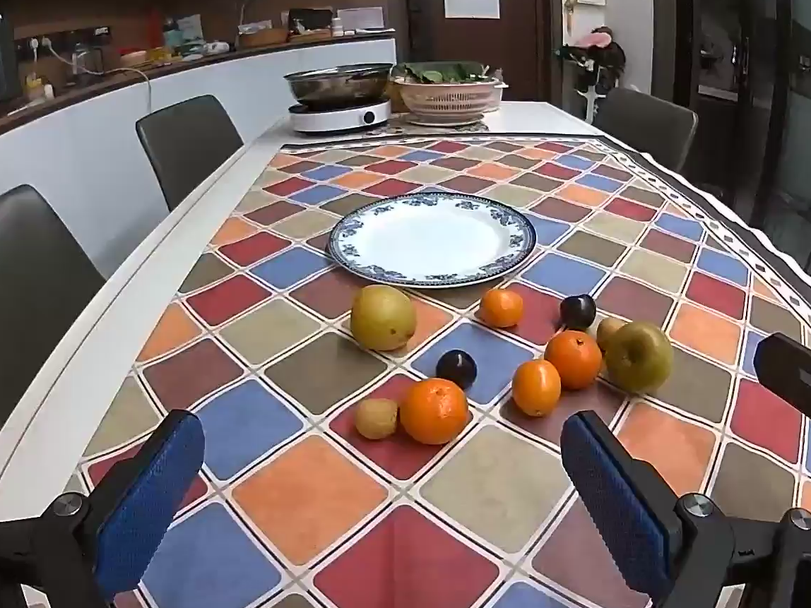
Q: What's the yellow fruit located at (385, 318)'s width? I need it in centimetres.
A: I'd estimate 4.6 cm.
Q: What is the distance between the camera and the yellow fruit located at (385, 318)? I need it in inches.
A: The yellow fruit located at (385, 318) sits about 11.7 in away.
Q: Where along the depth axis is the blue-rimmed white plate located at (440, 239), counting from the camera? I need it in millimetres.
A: That's 463 mm.
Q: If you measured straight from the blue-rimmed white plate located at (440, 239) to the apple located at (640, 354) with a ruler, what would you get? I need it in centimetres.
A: Somewhere around 26.2 cm.
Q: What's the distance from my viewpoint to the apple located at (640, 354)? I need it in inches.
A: Maybe 9.5 in.
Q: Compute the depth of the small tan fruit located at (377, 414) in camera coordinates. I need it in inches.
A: It's about 9.7 in away.
